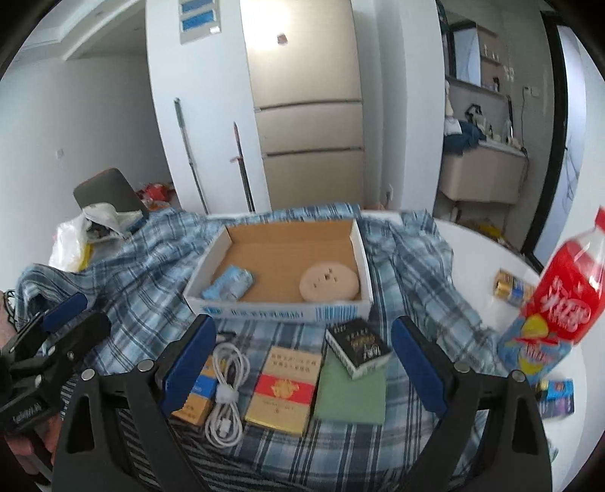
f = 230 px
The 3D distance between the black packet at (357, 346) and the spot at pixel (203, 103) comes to 1.78 meters.
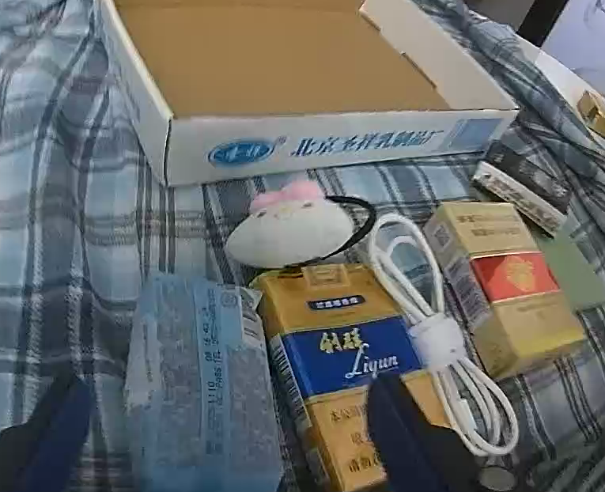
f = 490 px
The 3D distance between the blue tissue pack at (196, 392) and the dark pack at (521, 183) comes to 0.23 meters.
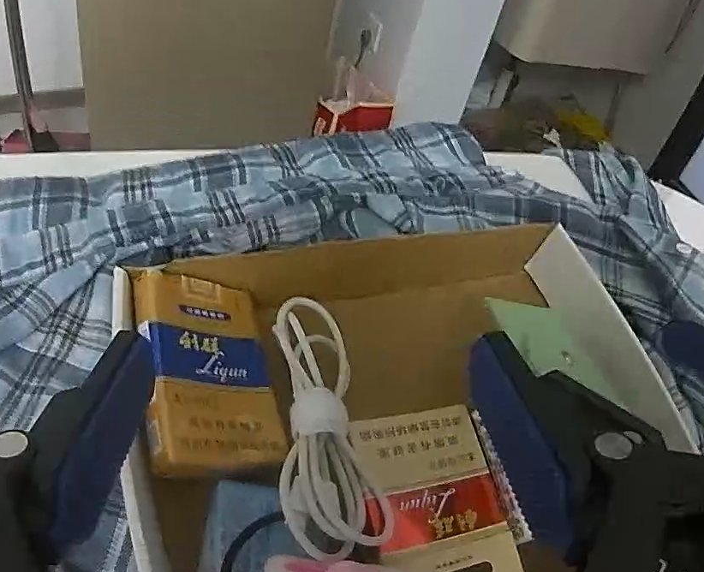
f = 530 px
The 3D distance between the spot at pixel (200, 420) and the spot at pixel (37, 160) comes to 0.22 meters.
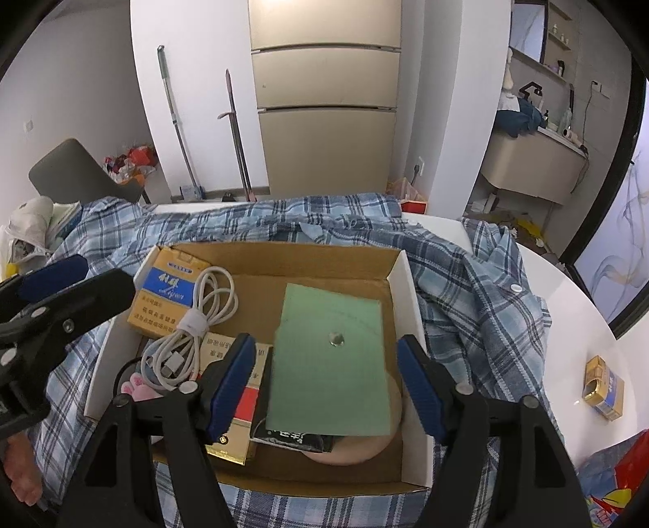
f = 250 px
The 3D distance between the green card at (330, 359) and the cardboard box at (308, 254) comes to 0.12 meters.
